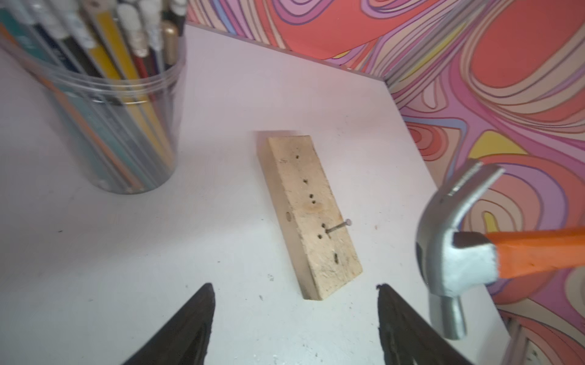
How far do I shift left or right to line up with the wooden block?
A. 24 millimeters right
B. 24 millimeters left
A
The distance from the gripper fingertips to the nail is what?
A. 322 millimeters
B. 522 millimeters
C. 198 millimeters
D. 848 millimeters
C
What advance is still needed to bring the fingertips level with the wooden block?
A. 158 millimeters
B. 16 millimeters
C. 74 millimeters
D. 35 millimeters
A
